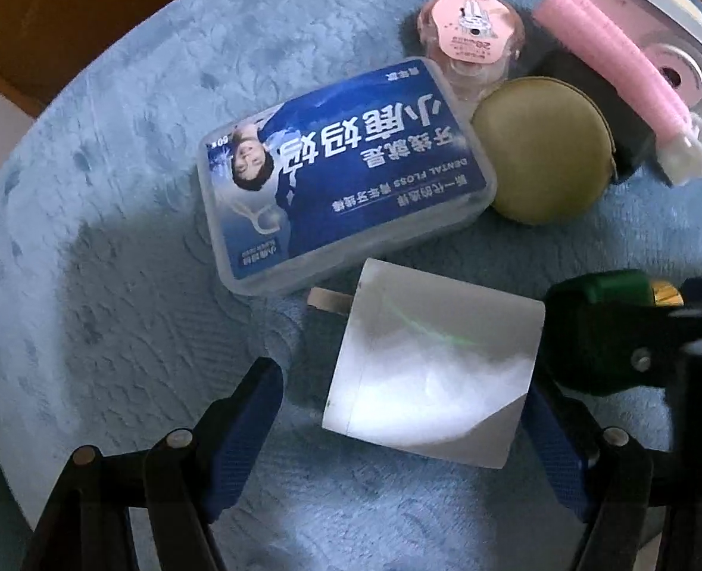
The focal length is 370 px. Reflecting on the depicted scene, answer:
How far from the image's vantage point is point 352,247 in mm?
101

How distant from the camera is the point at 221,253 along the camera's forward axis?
0.104 m

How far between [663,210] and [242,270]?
0.165m

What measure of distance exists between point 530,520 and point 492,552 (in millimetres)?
20

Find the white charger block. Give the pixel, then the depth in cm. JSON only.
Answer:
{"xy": [429, 375], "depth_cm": 9.3}

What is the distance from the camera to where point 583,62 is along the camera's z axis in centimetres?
10.4

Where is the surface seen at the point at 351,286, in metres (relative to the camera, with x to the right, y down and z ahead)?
(0.000, 0.001, 0.125)

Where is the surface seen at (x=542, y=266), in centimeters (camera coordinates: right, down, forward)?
(6.8, -0.6, 11.7)

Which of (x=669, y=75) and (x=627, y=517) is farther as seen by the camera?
(x=669, y=75)

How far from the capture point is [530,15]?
0.130m

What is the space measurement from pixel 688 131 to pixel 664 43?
0.039 m

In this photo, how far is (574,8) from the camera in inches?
3.68

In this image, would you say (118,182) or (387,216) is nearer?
(387,216)

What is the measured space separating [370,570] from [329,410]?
79 millimetres

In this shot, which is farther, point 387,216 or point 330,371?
point 330,371

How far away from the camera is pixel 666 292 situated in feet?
0.269

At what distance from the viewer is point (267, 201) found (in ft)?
0.334

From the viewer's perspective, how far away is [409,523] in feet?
0.367
